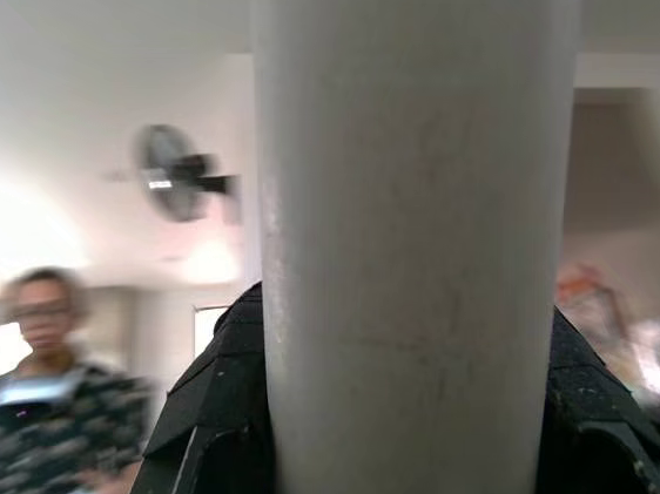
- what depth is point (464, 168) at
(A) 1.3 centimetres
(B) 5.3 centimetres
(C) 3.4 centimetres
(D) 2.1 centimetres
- (B) 5.3 centimetres
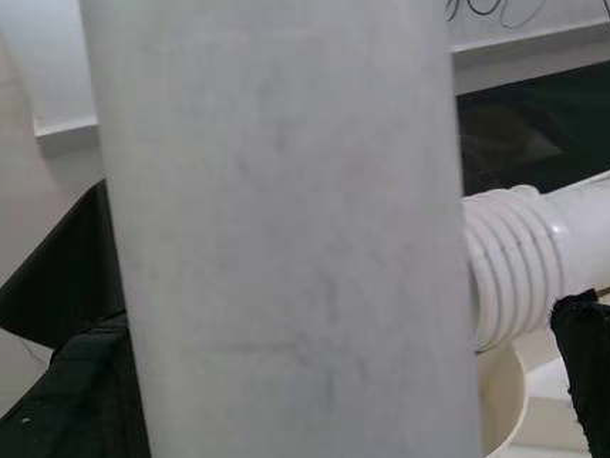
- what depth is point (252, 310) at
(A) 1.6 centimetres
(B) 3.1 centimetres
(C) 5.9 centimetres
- (C) 5.9 centimetres
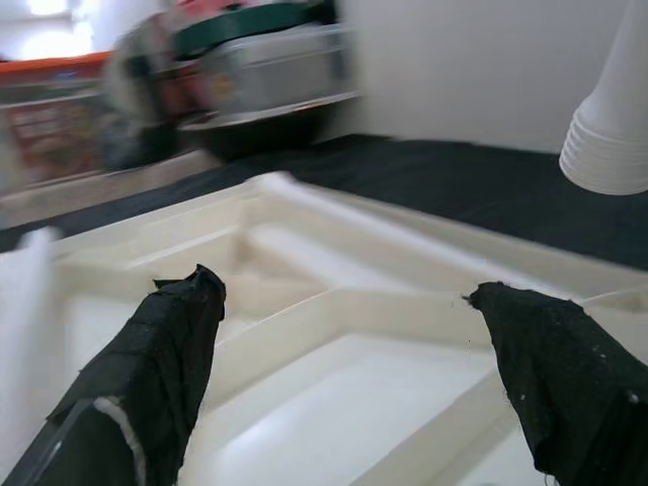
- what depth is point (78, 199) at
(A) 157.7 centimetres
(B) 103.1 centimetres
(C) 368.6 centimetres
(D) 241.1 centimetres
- (B) 103.1 centimetres
